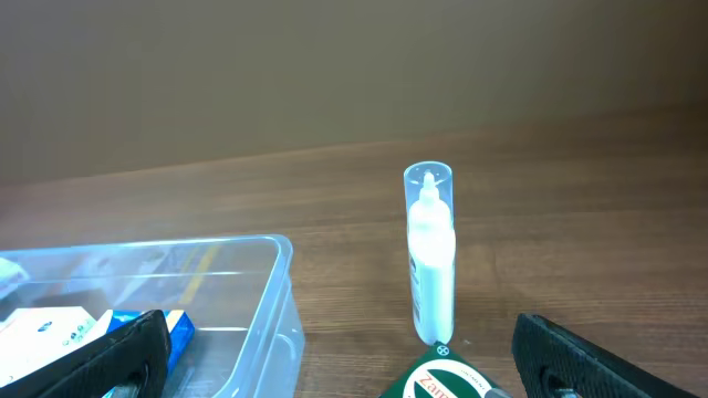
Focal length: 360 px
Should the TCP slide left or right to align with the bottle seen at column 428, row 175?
Right!
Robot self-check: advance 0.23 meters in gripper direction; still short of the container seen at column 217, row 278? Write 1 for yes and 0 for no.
0
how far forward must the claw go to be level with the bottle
Approximately 0.125 meters.
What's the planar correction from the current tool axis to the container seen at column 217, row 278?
It's 0.112 meters to the left and 0.113 meters down in the gripper's frame.
